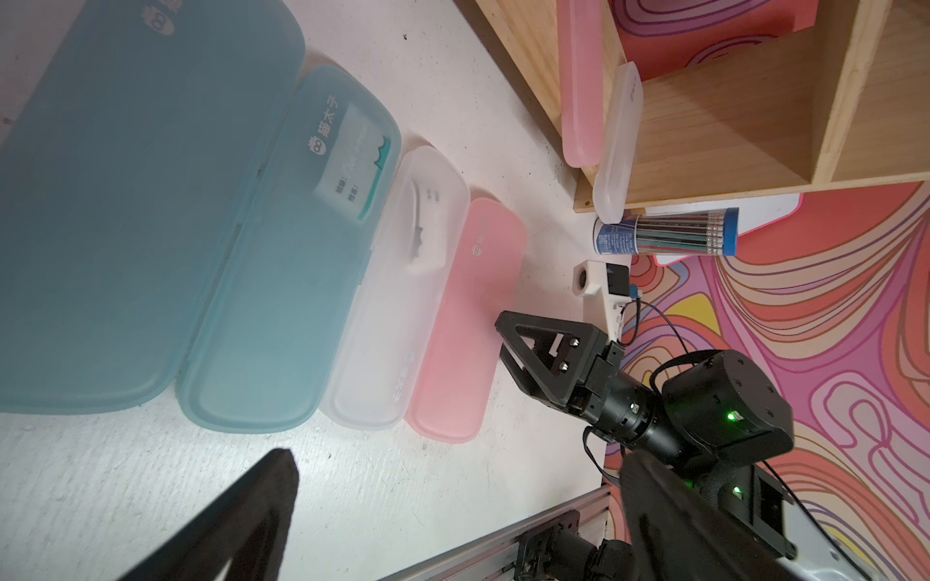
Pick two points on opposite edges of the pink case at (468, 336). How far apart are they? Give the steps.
Physical size ≈ 23.2 cm
Edges: (437, 440), (507, 209)
Size in the image = √((507 - 437)² + (440 - 209)²) = 241 px
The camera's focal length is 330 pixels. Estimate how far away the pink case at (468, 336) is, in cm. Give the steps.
Depth = focal length · physical size / size in the image = 330 · 23.2 / 241 = 31.8 cm
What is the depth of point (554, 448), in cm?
51.2
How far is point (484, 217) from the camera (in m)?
0.331
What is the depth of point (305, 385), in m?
0.204
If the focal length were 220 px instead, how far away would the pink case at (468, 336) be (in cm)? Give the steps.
Depth = focal length · physical size / size in the image = 220 · 23.2 / 241 = 21.2 cm
